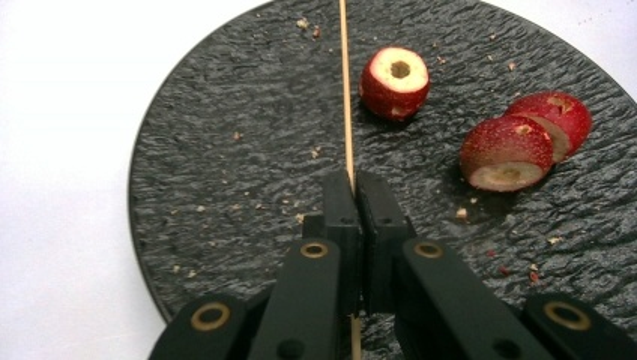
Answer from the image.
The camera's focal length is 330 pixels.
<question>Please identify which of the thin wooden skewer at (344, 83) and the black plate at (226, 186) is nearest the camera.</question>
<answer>I'd say the black plate.</answer>
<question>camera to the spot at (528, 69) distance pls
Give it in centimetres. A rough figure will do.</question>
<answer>It's 16cm away.</answer>
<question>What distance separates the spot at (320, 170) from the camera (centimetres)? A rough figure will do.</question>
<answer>It's roughly 14cm from the lens.</answer>
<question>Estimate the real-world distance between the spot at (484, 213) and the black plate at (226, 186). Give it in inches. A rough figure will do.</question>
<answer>4in</answer>
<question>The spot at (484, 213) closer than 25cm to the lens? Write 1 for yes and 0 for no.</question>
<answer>1</answer>
